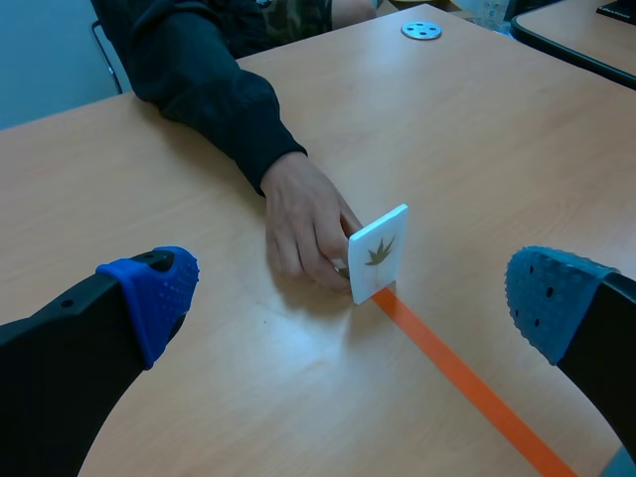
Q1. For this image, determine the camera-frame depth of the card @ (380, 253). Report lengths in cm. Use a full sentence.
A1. Relative to the camera, the card @ (380, 253) sits at a depth of 31.5 cm.

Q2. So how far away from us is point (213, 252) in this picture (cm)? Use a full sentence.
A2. Relative to the camera, point (213, 252) sits at a depth of 37.7 cm.

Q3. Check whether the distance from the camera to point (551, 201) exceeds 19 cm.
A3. yes

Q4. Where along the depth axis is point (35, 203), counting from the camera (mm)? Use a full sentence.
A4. Along the camera's viewing axis, point (35, 203) is 414 mm out.

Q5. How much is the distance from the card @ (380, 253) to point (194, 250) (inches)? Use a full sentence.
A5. Measured in 3D, the distance from the card @ (380, 253) to point (194, 250) is 7.1 in.

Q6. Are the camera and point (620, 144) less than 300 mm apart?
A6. no

